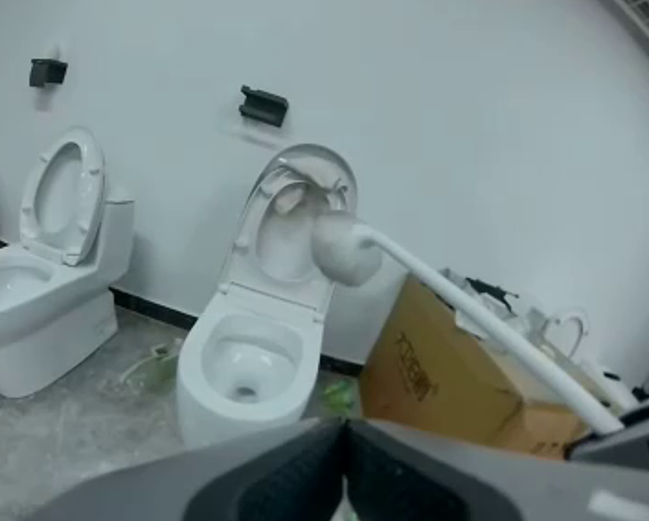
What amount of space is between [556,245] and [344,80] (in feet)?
4.128

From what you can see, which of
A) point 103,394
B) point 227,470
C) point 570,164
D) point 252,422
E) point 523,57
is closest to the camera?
point 227,470

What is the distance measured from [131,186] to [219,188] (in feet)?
1.403

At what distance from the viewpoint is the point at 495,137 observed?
1.026 metres

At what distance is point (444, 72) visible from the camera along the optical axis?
3.154ft

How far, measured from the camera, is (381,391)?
3.413ft

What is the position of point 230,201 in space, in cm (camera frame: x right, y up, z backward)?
(-38.8, 24.6, -112.0)

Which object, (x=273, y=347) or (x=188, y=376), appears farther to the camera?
(x=273, y=347)

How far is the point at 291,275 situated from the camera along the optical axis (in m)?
0.960

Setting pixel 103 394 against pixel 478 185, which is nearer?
pixel 103 394

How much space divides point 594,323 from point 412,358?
4.649ft

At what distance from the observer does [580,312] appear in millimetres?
1054

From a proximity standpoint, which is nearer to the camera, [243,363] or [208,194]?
[243,363]

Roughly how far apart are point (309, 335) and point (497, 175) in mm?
1028

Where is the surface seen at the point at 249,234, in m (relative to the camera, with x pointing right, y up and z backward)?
(-0.241, 0.084, -0.878)

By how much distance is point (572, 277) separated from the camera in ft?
3.925

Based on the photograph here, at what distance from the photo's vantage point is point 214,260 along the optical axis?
1.189 metres

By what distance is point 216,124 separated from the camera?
1.037 metres

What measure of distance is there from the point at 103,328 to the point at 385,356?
4.025 ft

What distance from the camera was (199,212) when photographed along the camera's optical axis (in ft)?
3.715

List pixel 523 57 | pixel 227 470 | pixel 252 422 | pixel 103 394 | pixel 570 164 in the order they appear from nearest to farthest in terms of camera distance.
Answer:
pixel 227 470
pixel 252 422
pixel 103 394
pixel 523 57
pixel 570 164

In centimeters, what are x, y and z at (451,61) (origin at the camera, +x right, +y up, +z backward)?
(50.1, 81.7, -94.6)

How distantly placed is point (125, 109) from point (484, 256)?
1732mm
